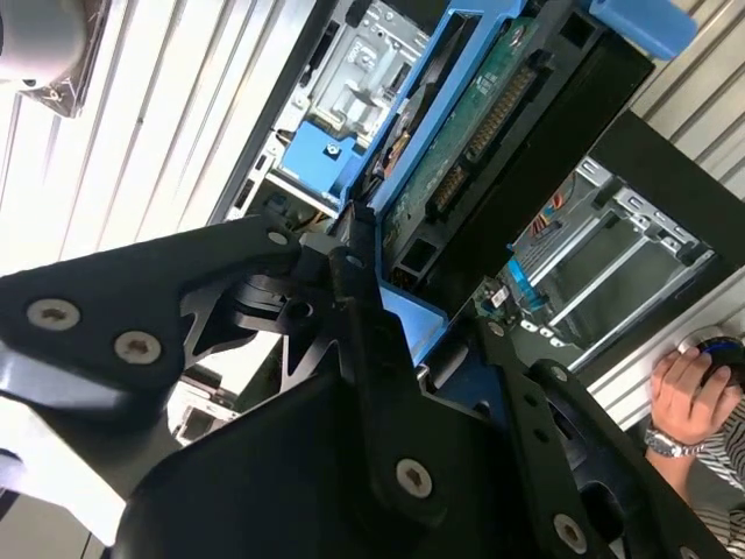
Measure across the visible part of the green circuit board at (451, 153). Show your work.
Real size ≈ 6.8 cm
Edges: (389, 247), (537, 25)
Size in pixels = √((537 − 389)² + (247 − 25)²) = 267 px
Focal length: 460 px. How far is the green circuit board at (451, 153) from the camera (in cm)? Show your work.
Depth = focal length × real size / size in pixels = 460 × 6.8 / 267 = 11.7 cm
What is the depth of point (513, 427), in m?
0.086
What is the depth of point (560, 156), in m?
0.114
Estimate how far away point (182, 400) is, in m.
0.456
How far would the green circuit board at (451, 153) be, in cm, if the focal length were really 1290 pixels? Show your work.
Depth = focal length × real size / size in pixels = 1290 × 6.8 / 267 = 32.9 cm
